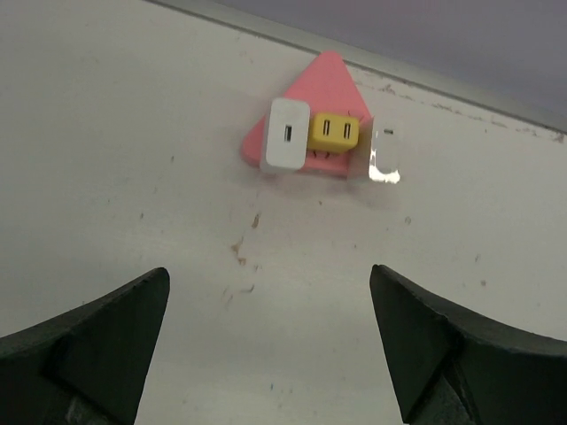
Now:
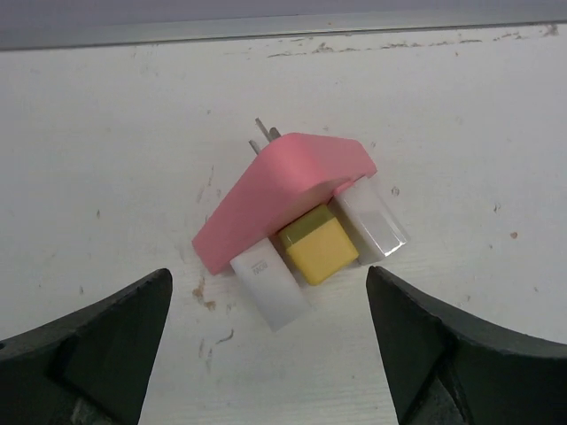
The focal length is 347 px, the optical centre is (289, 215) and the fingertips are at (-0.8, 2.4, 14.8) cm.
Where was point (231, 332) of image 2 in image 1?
[252, 287]
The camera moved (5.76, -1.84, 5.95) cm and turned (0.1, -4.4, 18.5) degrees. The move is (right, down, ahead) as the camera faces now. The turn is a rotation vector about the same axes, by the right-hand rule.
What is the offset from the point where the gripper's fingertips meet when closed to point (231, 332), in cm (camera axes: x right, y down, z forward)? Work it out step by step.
Match in image 1: (252, 287)
Lens distortion: small
With the camera's turn undone = (252, 287) rotated by (-0.1, 4.4, -18.5) degrees = (303, 291)
Parallax in x = 303 − 231 = 72 px
Pixels from centre = 303 − 289 = 14 px
Depth = (focal length × move right − pixels from centre × move ahead) / parallax = (347 × 5.76 − 14 × 5.95) / 72 = (1998.72 − 83.3) / 72 = 1915.42 / 72 = 26.6 cm
Right of the camera = (x − centre x) × depth / focal length = (231 − 289) × 26.6 / 347 = -4.4 cm
Down from the camera = (y − centre y) × depth / focal length = (332 − 215) × 26.6 / 347 = 9.0 cm
From the fingertips = (right, down, depth) − fingertips = (-4.4, 9.0, 26.6) − (-0.8, 2.4, 14.8) = (-3.6, 6.6, 11.8) cm
Would closing now pinch that exact spot? no
